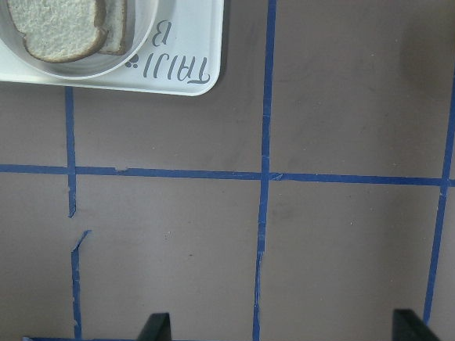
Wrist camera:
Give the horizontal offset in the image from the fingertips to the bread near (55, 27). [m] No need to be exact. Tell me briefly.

0.23 m to the left or so.

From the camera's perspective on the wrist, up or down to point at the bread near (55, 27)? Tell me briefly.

Head up to aim at the bread near (55, 27).

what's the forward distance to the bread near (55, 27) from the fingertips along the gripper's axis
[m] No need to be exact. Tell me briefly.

Still 0.26 m.

